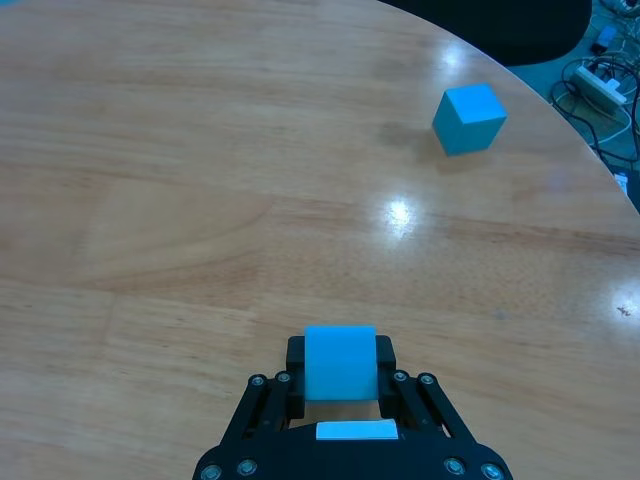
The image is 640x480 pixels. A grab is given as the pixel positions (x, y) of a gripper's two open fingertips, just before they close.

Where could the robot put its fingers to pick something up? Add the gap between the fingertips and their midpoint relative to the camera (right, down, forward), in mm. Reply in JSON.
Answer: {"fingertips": [[413, 107], [514, 152]], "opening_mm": 74, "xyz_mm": [100, -78, 266]}

